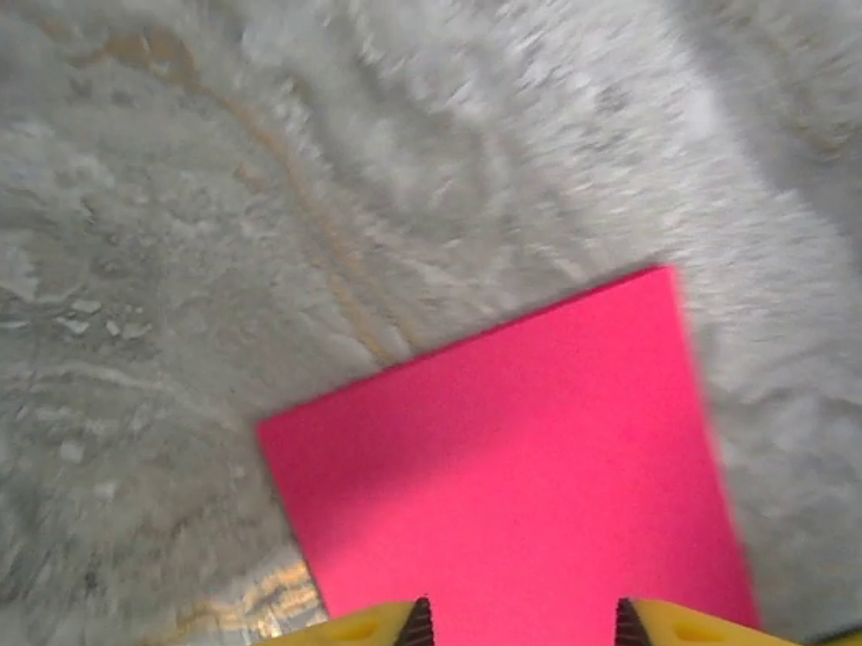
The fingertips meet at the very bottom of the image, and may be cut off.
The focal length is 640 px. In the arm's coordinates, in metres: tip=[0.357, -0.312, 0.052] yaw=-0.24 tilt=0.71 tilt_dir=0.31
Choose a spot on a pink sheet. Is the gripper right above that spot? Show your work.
Pink sheet: pixel (507, 475)
Where the gripper would land: (418, 567)
Error right in the image ≈ 0.020 m
Error up in the image ≈ 0.015 m
Image right, in the arm's axes = (cos(yaw), sin(yaw)) = (cos(-0.24), sin(-0.24)) = (0.971, -0.238)
Image up, in the arm's axes = (-sin(yaw), cos(yaw)) = (0.238, 0.971)
Move = error right · image right + error up · image up = 0.020 · (0.971, -0.238) + 0.015 · (0.238, 0.971) = (0.023, 0.010) m
Target = tip + move = (0.357, -0.312) + (0.023, 0.010) = (0.380, -0.302) m
Distance to move = √(0.023² + 0.010²) = 0.025 m
Lined up (within 0.02 m)? 0.025 ≥ 0.02, so no
